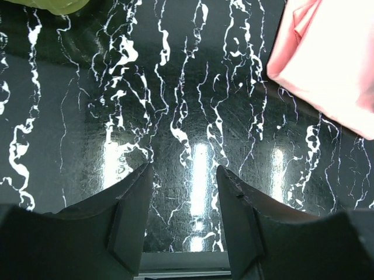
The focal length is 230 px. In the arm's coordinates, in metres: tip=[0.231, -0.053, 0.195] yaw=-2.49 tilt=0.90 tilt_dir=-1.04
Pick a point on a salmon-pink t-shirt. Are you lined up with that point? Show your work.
Salmon-pink t-shirt: at (327, 58)
Where the gripper would land if lowered vertically: (167, 158)
Offset right in the image ≈ 0.228 m
Offset up in the image ≈ 0.147 m
Image right, in the arm's axes = (cos(yaw), sin(yaw)) = (cos(-2.49), sin(-2.49)) = (-0.795, -0.606)
Image up, in the arm's axes = (-sin(yaw), cos(yaw)) = (0.606, -0.795)
Move = offset right × image right + offset up × image up = 0.228 × (-0.795, -0.606) + 0.147 × (0.606, -0.795) = (-0.092, -0.255) m
Goal = tip + move = (0.231, -0.053) + (-0.092, -0.255) = (0.139, -0.308) m
Distance to move = √((-0.092)² + (-0.255)²) = 0.271 m
Lined up (within 0.02 m)? 0.271 ≥ 0.02, so no
